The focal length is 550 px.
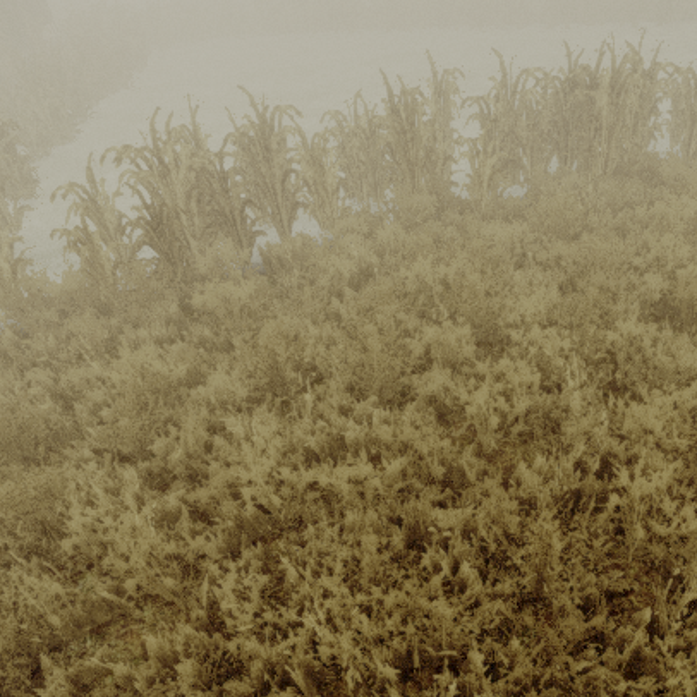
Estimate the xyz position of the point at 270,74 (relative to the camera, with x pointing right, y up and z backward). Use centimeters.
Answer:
(-290, 1090, -2410)

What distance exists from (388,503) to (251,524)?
0.99m

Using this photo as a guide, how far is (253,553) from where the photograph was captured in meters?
3.64

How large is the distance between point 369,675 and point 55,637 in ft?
6.75

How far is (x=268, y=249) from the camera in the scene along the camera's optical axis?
7.39 m

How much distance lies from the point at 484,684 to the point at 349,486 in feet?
4.82

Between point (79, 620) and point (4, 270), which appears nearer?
point (79, 620)

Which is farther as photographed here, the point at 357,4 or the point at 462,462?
the point at 357,4

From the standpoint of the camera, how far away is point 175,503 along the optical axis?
405cm

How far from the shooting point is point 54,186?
1399 cm

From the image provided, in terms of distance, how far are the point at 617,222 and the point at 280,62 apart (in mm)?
22940

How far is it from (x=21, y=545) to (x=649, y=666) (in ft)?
13.4

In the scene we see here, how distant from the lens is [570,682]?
2.58 m

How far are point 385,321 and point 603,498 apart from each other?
7.73ft

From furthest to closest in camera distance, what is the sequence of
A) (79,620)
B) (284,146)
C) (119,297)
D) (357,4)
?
(357,4), (284,146), (119,297), (79,620)

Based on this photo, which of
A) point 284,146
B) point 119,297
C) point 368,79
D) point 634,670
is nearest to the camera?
point 634,670

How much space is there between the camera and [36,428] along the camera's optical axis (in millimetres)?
4990

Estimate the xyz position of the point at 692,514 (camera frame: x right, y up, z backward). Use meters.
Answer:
(1.92, -0.92, -2.75)

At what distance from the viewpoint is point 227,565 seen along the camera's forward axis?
3.38 meters

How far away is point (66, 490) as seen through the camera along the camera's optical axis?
4.02 meters

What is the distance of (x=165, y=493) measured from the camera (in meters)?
4.47

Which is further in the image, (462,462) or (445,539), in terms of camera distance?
(462,462)

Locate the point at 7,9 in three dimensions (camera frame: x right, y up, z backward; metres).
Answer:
(-11.79, 11.84, -22.81)
